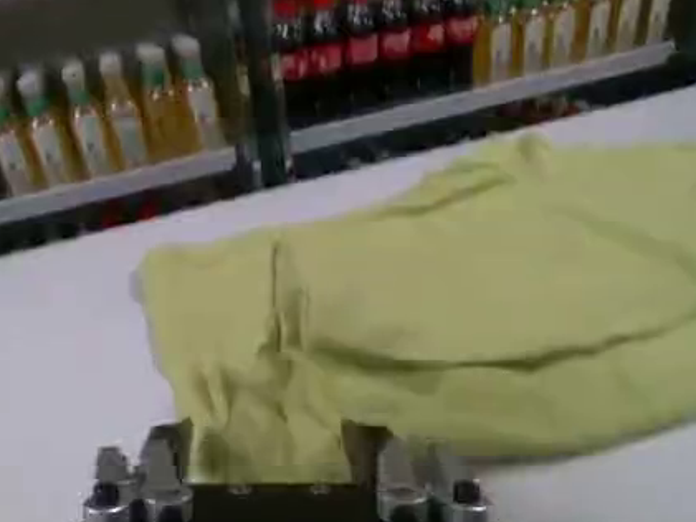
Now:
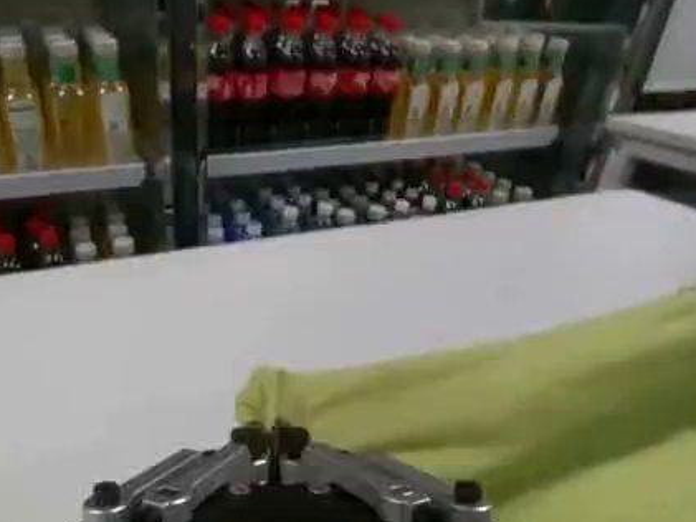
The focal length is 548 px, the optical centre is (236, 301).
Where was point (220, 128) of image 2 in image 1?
[299, 104]
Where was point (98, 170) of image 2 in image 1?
[193, 159]
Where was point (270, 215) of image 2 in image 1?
hidden
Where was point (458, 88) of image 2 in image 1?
[545, 22]
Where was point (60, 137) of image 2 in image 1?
[158, 135]
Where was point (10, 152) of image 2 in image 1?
[118, 154]
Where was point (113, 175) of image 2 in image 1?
[207, 162]
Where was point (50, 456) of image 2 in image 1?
[155, 330]
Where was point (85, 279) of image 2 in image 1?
[180, 224]
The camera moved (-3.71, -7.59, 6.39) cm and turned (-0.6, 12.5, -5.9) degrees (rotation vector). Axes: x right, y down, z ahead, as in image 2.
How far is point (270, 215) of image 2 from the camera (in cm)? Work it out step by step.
In image 1: hidden, so can't triangulate
Depth by eye ≈ 115.5 cm
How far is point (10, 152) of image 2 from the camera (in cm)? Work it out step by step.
In image 1: (118, 154)
Lens distortion: small
Without the rotation = (118, 154) rotated by (0.6, -12.5, 5.9) degrees = (2, 118)
Parallax in y = 118 - 152 = -34 px
Pixels from centre = 118 - 301 = -183 px
Depth = (focal length · move down - pixels from centre · move ahead) / parallax = (548 · (-7.59) - (-183) · 6.39) / (-34) = (-4159.32 - (-1169.37)) / (-34) = -2989.95 / (-34) = 87.9 cm
